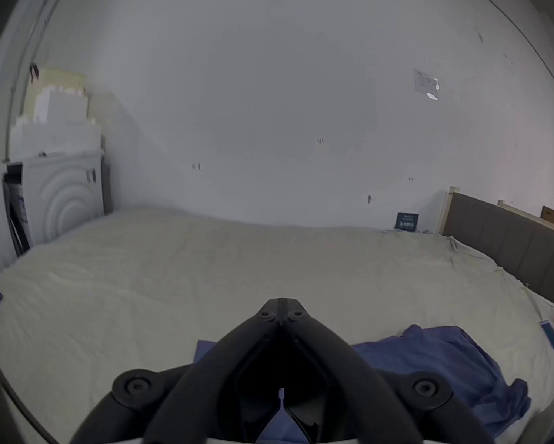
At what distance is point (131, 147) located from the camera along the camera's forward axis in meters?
0.996

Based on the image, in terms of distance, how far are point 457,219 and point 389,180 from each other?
1.693 feet

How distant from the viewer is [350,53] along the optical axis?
0.854 metres

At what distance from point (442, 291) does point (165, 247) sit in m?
0.979

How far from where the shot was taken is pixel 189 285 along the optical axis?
0.514 meters

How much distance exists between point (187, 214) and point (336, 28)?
52.52 inches

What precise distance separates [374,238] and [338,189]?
1.071 feet

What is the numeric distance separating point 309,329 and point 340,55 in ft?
4.146

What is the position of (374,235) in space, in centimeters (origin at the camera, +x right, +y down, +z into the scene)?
(51.4, 7.6, 103.7)

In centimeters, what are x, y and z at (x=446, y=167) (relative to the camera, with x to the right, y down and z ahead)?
(113.3, -34.9, 106.5)

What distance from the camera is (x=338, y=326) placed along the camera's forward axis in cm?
43.6

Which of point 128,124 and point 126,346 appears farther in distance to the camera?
point 128,124

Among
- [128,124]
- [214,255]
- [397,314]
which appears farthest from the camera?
[128,124]

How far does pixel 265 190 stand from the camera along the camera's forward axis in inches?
43.02

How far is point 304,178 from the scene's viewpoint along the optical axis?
1.078m

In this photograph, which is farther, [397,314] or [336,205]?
[336,205]

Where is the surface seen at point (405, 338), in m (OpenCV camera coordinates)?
(0.291, 0.272, 0.378)

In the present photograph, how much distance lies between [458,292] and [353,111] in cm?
97.9

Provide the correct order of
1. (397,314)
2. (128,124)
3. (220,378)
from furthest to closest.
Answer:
(128,124) > (397,314) > (220,378)

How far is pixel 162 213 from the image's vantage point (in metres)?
1.006

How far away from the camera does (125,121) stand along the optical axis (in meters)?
0.944

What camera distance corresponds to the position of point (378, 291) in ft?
1.870

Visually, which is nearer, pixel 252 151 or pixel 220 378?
pixel 220 378
